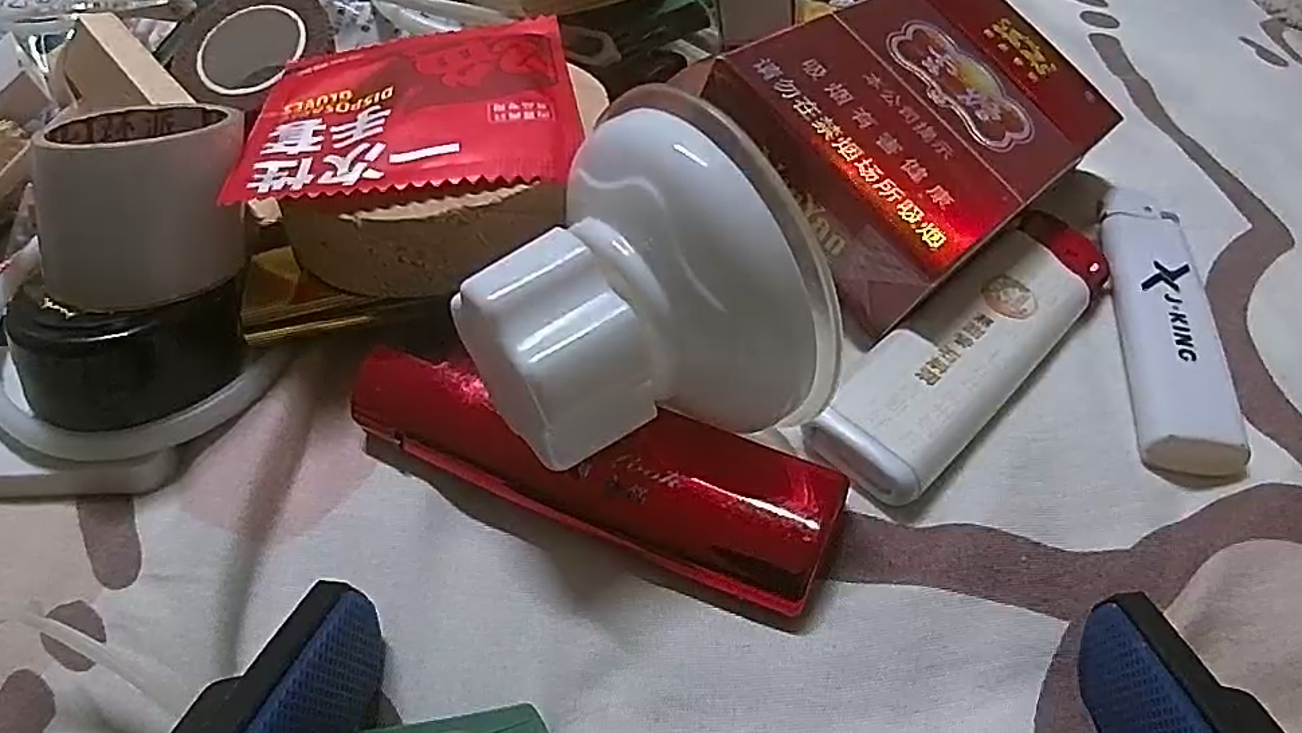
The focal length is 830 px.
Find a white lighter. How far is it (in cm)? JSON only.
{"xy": [926, 389], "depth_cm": 13.0}
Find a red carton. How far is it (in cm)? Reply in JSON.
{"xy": [918, 112], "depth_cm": 15.0}
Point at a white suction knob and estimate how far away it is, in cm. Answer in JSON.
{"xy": [687, 287], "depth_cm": 10.1}
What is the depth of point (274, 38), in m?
0.168
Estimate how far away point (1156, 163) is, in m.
0.193
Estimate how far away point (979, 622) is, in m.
0.108
